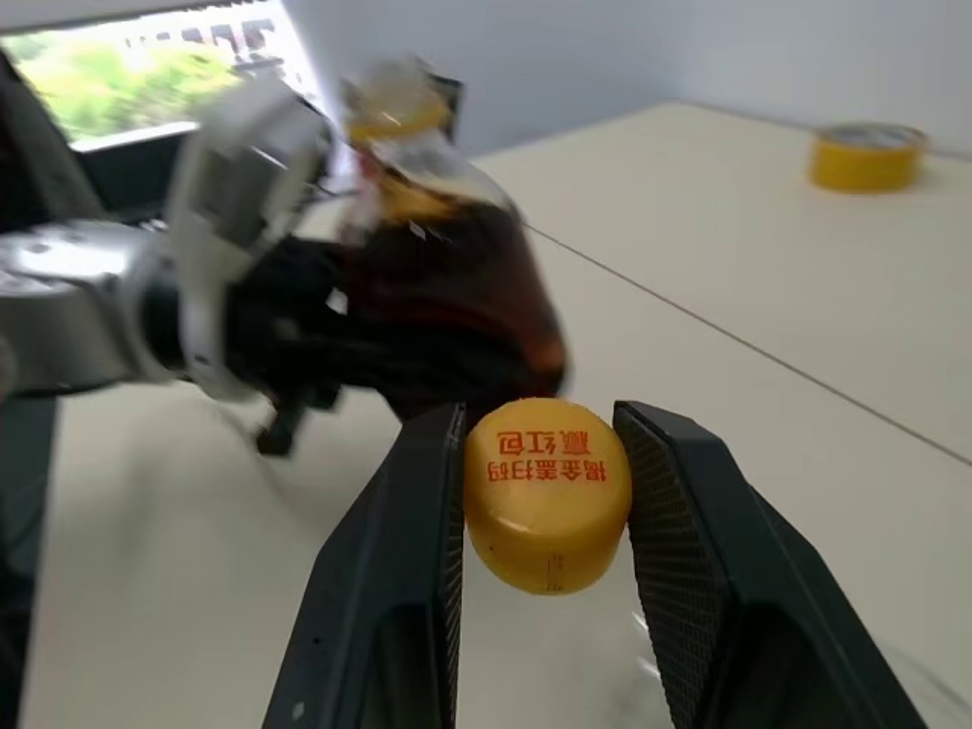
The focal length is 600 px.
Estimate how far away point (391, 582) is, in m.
0.061
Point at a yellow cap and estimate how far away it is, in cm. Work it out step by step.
Pixel: (547, 489)
Edges: (548, 398), (548, 594)
Size in pixels = 594 - 398 = 196 px
Physical size ≈ 2.9 cm
Depth = focal length × physical size / size in pixels = 600 × 2.9 / 196 = 8.9 cm
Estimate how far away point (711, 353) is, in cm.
36.4
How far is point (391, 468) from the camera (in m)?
0.076
